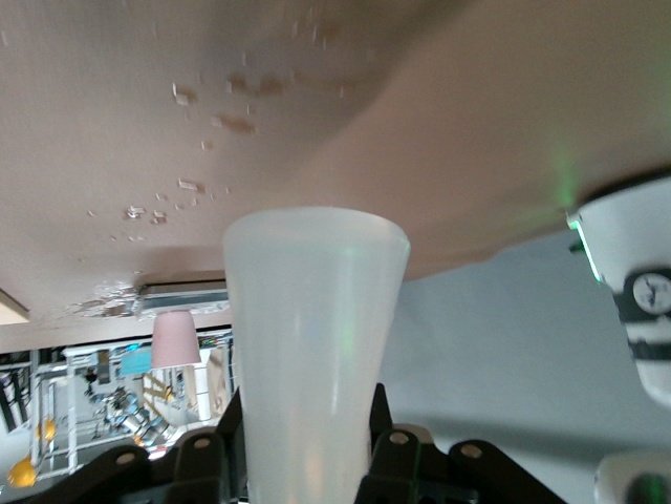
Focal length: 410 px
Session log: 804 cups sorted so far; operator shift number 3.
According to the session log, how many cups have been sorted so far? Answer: According to the session log, 804 cups have been sorted so far.
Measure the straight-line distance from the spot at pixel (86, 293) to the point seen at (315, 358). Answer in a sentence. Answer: That's roughly 23.7 in.
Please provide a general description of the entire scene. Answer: A frosted, translucent cup stands out in the foreground between the black fingers of a gripper, and the view appears to be upside down. A brownish-pink surface with scattered droplets fills the upper part of the image, with a smaller pink cup near its edge. White robotic equipment with a green light is visible on the right, and a cluttered area with metal framing appears in the background on the left.
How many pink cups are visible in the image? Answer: One pink cup is visible.
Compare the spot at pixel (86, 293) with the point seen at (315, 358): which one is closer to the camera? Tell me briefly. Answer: Looks like the point seen at (315, 358).
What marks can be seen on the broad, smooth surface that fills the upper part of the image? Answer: The surface is marked with scattered clear droplets and small wet patches.
